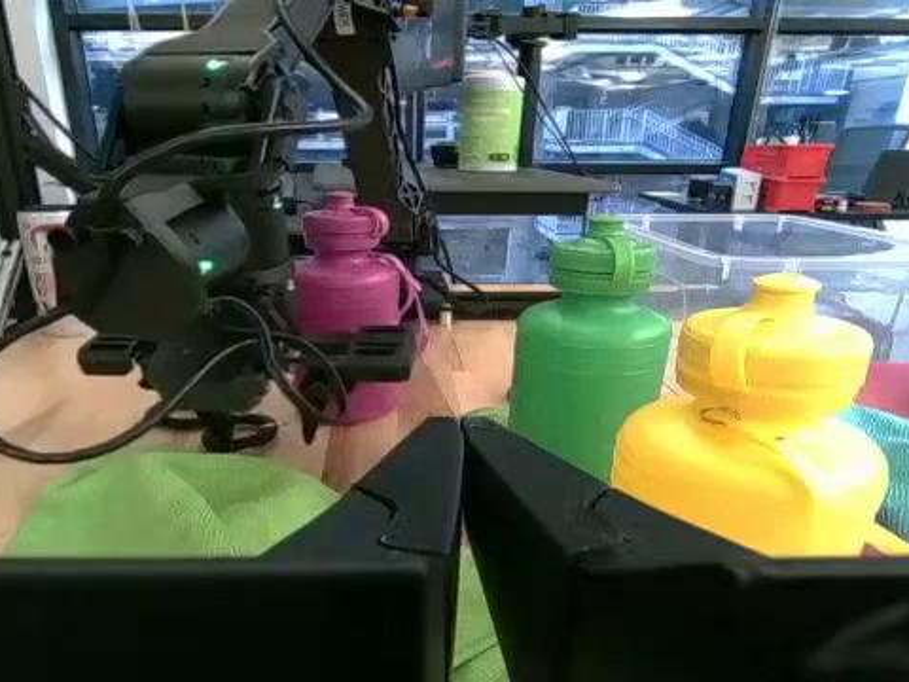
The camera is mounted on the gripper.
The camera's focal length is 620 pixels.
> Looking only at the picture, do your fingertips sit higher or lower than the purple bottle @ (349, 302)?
lower
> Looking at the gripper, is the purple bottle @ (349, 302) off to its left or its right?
left
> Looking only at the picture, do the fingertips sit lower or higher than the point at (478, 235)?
lower
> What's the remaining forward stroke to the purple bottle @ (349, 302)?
29.8 cm
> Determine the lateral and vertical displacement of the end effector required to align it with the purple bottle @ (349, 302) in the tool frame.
3.2 cm to the left, 6.3 cm down
